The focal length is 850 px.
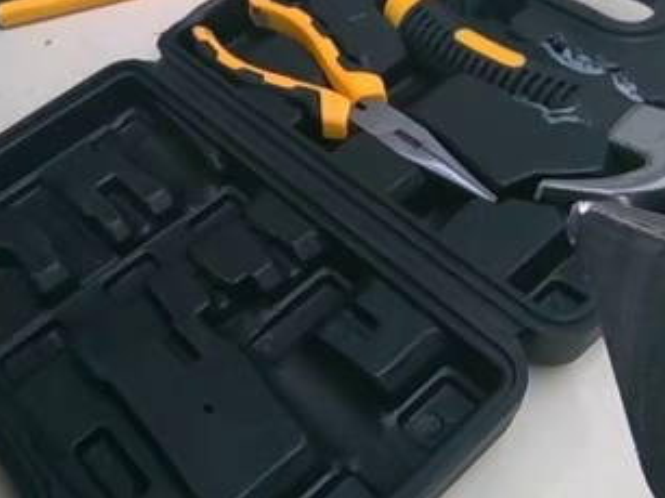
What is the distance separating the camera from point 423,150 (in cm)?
34.4

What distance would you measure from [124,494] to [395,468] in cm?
8.9

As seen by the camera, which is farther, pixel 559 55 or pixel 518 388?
pixel 559 55

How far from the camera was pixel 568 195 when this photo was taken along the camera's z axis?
0.33 metres

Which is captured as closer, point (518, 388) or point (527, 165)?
point (518, 388)

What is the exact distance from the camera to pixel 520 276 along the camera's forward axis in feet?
1.01

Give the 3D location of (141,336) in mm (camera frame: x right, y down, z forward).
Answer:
(-69, 32, 305)

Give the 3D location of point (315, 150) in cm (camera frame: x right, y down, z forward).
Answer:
(-0.8, -3.9, 33.9)

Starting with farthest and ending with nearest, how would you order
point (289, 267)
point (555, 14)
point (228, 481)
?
point (555, 14)
point (289, 267)
point (228, 481)

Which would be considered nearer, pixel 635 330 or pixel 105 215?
pixel 635 330

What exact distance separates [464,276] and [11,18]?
289mm

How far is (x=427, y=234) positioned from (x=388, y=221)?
15mm

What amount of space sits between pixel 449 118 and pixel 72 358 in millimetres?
176

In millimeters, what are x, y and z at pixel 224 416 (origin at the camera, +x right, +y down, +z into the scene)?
(-37, 55, 285)

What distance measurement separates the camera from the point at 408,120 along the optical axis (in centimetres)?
35.5

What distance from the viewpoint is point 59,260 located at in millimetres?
331

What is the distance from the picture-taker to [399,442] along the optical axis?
285 millimetres

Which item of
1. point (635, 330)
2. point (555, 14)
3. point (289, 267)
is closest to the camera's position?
point (635, 330)

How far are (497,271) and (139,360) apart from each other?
129 millimetres

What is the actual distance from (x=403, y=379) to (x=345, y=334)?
0.082 feet

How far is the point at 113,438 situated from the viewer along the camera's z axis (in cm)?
29.2

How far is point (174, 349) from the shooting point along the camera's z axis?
0.996ft

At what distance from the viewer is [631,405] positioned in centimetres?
9.5
